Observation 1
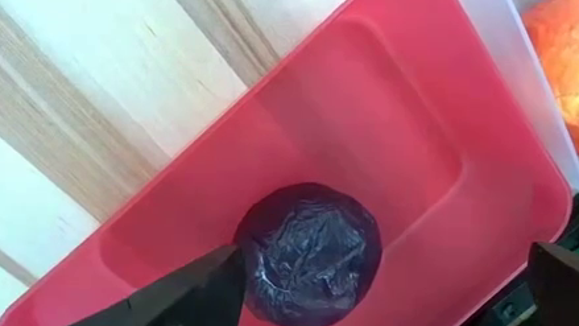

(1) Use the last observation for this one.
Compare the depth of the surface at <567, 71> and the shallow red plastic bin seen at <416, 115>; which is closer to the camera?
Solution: the surface at <567, 71>
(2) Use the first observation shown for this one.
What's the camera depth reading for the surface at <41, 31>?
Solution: 180 millimetres
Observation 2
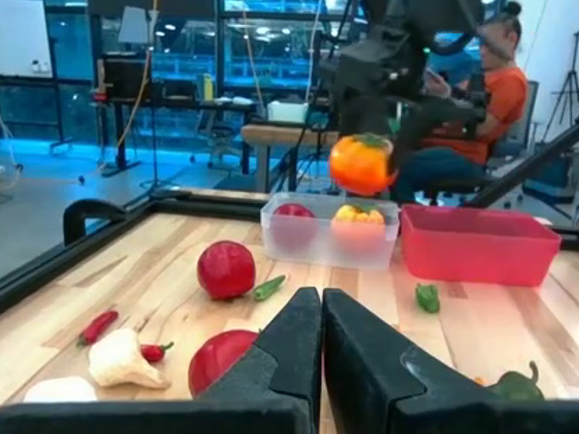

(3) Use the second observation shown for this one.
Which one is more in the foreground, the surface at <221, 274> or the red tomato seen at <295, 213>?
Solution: the surface at <221, 274>
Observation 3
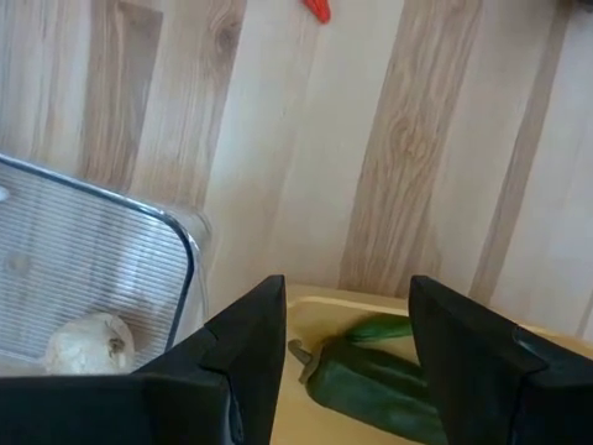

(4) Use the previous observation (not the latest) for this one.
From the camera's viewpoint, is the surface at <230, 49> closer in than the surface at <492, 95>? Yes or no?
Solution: no
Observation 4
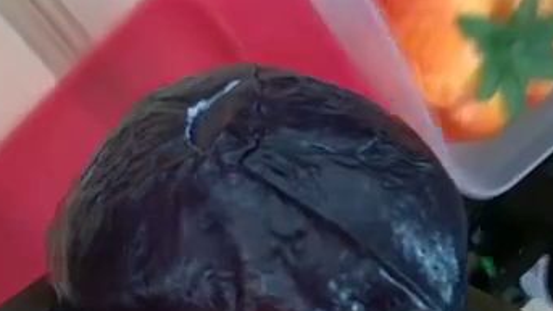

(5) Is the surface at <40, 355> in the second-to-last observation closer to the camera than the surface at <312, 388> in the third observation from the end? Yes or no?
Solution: no
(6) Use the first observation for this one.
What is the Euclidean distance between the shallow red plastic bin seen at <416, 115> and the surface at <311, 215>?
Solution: 83 millimetres
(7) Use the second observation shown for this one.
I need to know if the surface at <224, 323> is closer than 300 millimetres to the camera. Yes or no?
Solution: no
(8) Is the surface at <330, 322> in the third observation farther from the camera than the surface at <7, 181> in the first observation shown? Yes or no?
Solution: yes
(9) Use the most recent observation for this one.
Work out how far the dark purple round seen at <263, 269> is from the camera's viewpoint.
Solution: 67 millimetres
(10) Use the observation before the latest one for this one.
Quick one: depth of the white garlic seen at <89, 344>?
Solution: 213 millimetres
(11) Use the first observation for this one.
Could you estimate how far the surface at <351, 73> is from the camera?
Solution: 200 millimetres
